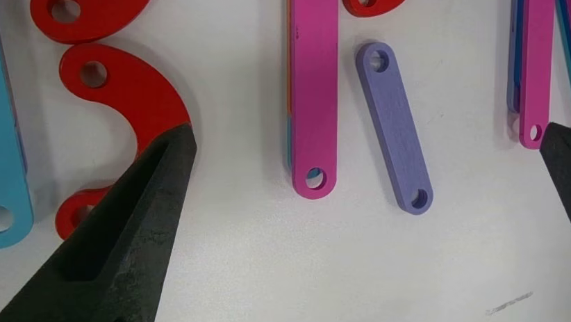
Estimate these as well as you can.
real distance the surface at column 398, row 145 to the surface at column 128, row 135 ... 12 cm
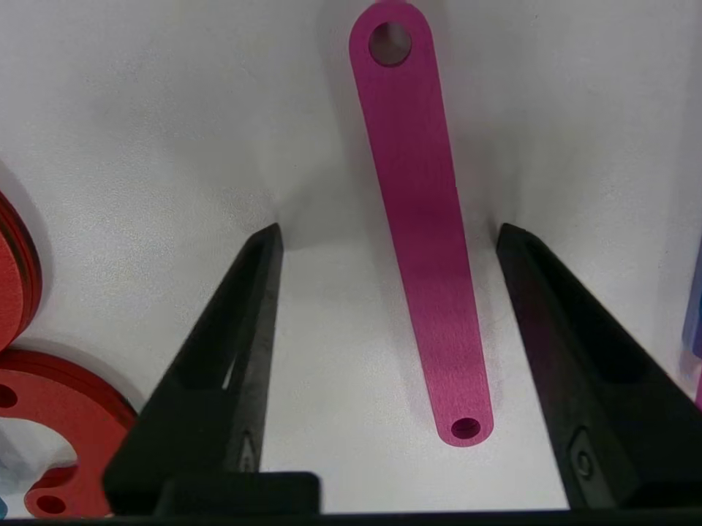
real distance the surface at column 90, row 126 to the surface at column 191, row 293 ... 5 cm
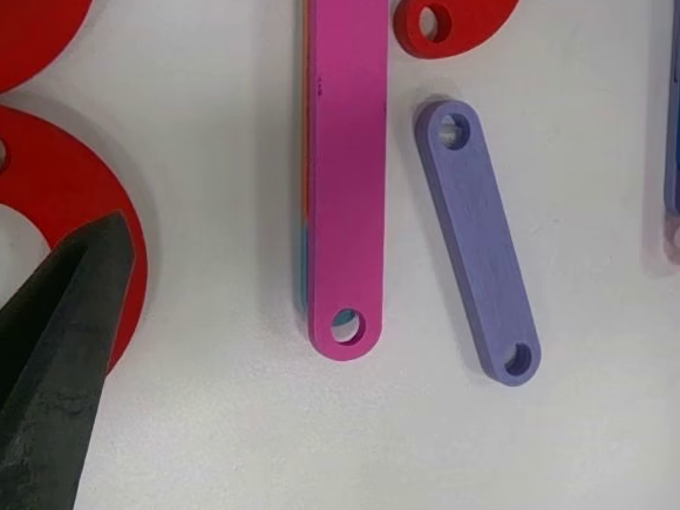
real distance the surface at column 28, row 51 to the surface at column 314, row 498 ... 13 cm
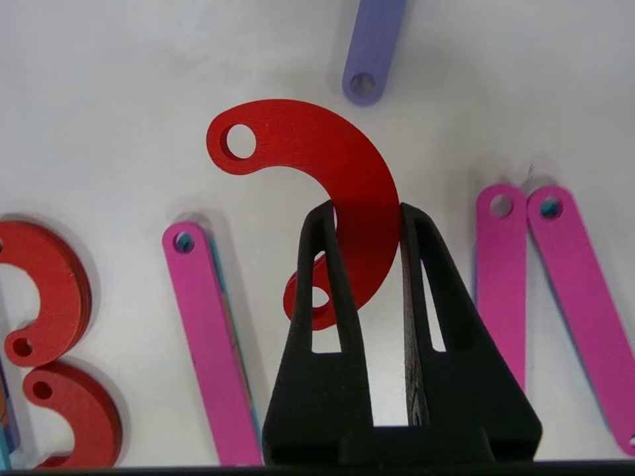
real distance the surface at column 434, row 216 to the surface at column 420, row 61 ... 7 cm
